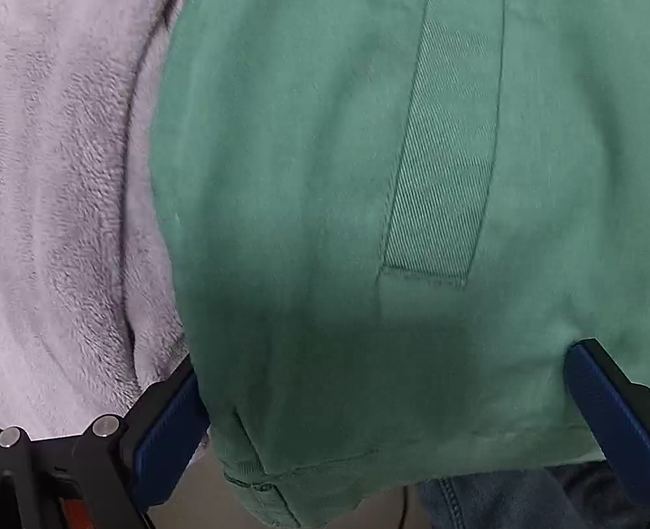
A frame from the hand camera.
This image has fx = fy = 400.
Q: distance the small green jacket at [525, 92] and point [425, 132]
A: Approx. 3.1cm.
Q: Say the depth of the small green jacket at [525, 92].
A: Approx. 8.9cm.
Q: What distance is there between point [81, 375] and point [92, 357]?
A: Approx. 0.8cm.
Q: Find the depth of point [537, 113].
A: Approx. 9.0cm.
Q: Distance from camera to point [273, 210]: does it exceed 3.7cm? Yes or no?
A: Yes.
